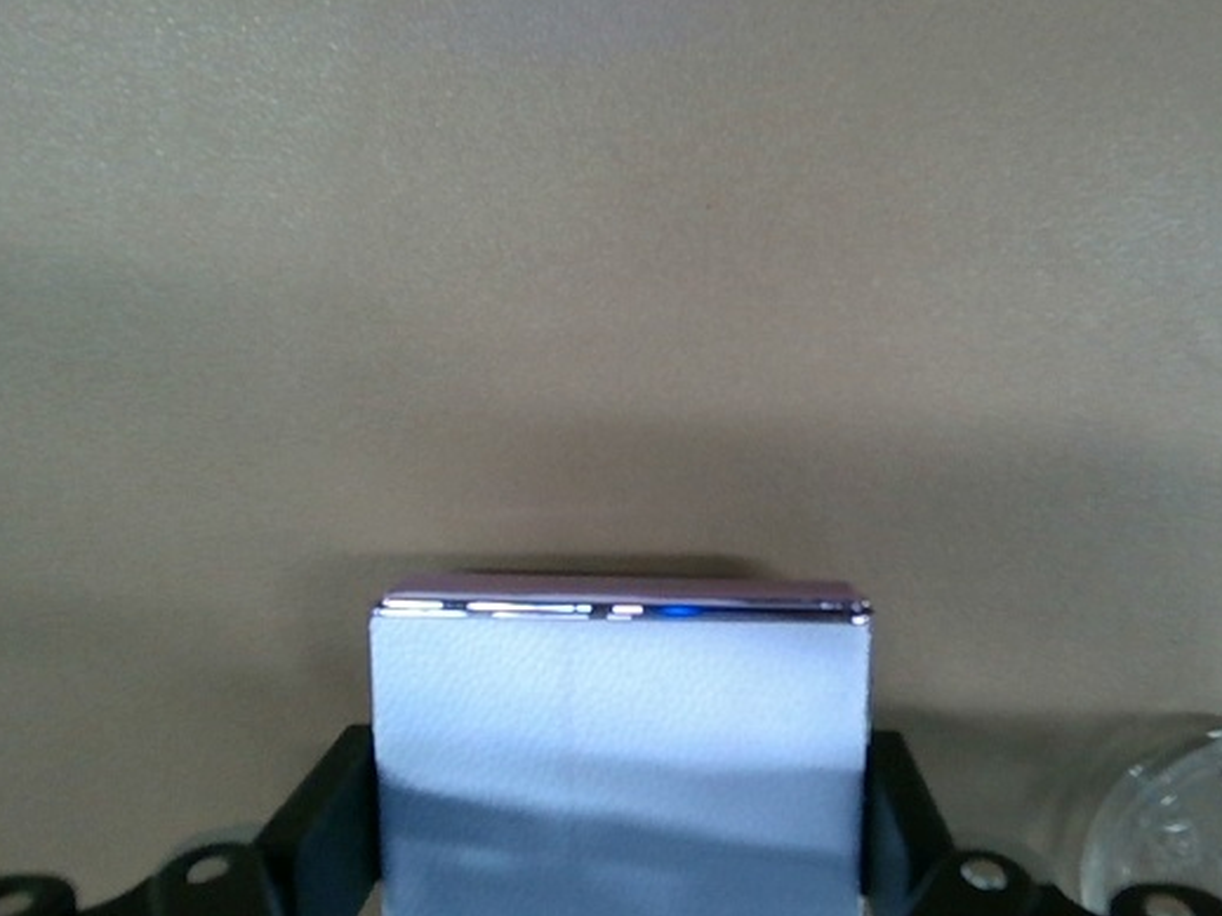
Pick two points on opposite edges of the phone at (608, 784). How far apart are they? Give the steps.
Physical span ≈ 7.1 cm
Edges: (380, 784), (862, 784)
Span in pixels = 862 − 380 = 482 px
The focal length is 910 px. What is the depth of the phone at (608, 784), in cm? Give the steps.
Distance from the camera = focal length × physical span / span in pixels = 910 × 7.1 / 482 = 13.4 cm
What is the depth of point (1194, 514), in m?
0.16
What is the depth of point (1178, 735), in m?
0.17
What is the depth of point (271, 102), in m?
0.14
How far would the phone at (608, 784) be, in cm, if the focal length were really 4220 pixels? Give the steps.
Distance from the camera = focal length × physical span / span in pixels = 4220 × 7.1 / 482 = 62.2 cm
